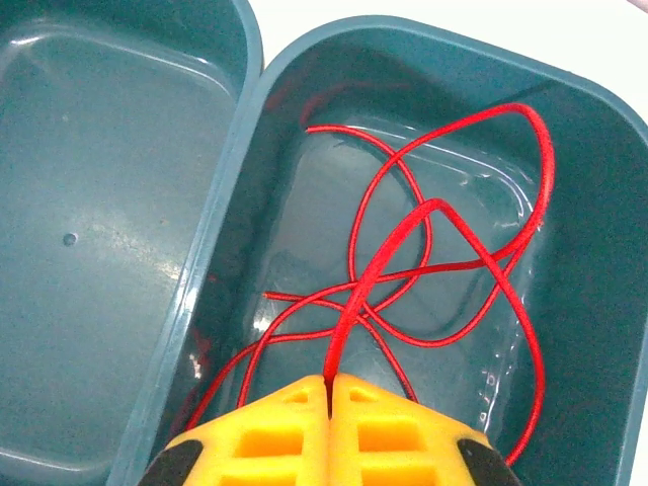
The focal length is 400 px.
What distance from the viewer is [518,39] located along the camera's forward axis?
22.3 centimetres

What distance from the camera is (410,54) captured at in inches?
6.10

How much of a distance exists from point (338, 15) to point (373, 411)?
216 millimetres

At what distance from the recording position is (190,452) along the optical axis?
0.06 metres

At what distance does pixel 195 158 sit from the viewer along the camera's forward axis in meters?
0.20

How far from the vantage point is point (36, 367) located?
0.19 meters

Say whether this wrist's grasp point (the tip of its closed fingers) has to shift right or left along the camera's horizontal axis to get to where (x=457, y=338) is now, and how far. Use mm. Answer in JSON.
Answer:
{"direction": "right", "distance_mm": 63}

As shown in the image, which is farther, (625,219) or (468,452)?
(625,219)

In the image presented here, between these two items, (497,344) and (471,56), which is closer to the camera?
(471,56)

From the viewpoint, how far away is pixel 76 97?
0.670 feet

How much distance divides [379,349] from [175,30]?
184 mm

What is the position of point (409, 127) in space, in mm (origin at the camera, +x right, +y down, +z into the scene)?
(43, -61, 200)

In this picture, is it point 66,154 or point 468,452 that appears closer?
point 468,452

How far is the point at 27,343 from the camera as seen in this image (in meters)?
0.19

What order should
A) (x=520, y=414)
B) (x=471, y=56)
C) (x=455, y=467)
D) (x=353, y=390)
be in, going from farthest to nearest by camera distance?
(x=520, y=414) → (x=471, y=56) → (x=353, y=390) → (x=455, y=467)

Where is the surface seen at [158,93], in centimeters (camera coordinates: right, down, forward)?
(-8.6, -8.0, 20.6)

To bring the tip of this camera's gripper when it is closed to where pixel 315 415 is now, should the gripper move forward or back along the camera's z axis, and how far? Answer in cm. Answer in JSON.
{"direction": "back", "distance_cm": 2.2}

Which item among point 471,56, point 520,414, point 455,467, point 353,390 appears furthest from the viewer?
point 520,414

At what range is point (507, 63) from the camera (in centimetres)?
14.8

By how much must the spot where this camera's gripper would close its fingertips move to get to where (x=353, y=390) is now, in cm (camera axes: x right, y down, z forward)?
(0.6, -0.6, -1.1)

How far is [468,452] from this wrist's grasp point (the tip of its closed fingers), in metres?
0.04

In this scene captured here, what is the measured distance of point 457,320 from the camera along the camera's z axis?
20.0 centimetres

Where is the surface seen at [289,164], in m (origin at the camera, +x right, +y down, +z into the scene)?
(-0.017, -0.041, 0.196)

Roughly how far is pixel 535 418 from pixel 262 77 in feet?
0.60

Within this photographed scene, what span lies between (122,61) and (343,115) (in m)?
0.12

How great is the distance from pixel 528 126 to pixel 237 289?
149 millimetres

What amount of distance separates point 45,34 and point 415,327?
0.794 feet
